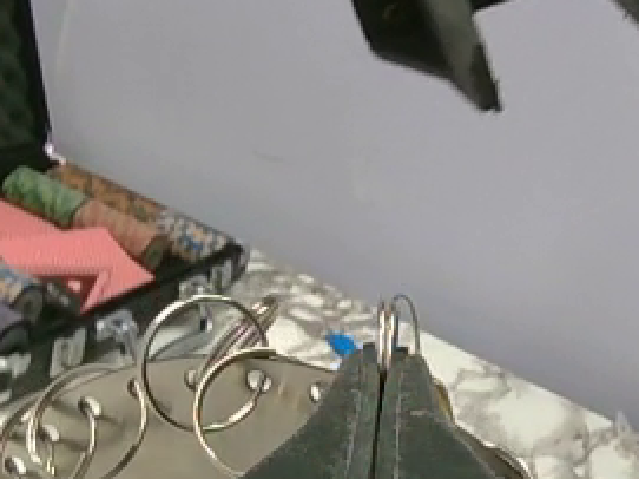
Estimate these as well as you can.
Operator: Guess how far point x=60, y=121 is from the lens. No need to be exact. Don't use digits.
Robot: one hundred one centimetres
Operator: Compared with point x=475, y=79, is point x=265, y=201 closer to the camera?
Robot: no
Operator: Is the distance from the camera to point x=173, y=64 greater than the distance to point x=505, y=123?
Robot: yes
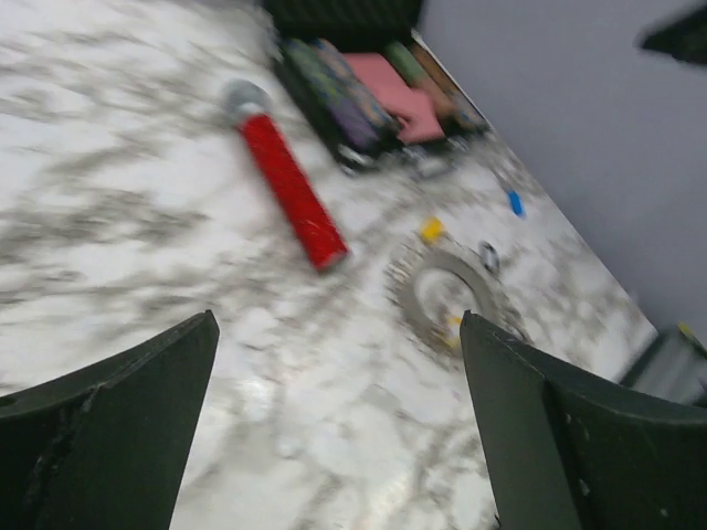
Operator: Guess how far point x=422, y=507 is from the lens. No need to be exact. Don't use digits.
Robot: thirty-six centimetres
Operator: Compared with point x=479, y=261, is point x=154, y=495 closer to the camera?
Robot: yes
Operator: Is the distance from the camera to point x=529, y=484 greater than the distance to point x=212, y=275?
Robot: no
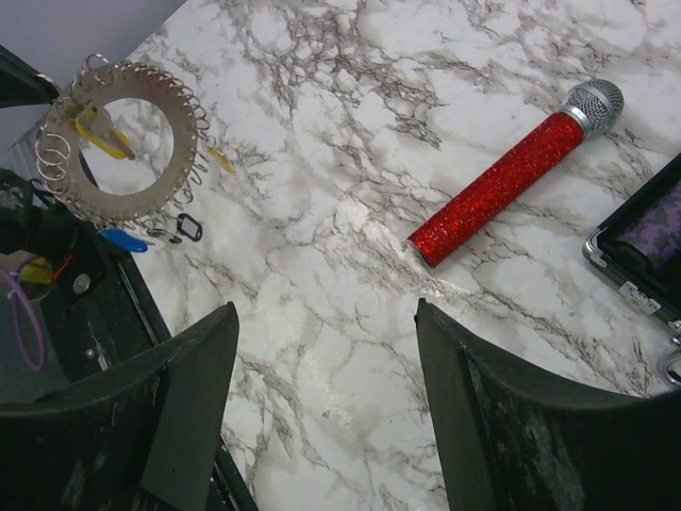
Operator: Guess how far point x=655, y=58 is from the lens. No need to be exact. Don't use digits.
Robot: forty-one centimetres
Operator: Compared with point x=348, y=487, is point x=455, y=17 closer to the camera?
Robot: no
Operator: Is the distance from the camera to point x=593, y=383 greater than the distance to point x=300, y=149?
Robot: no
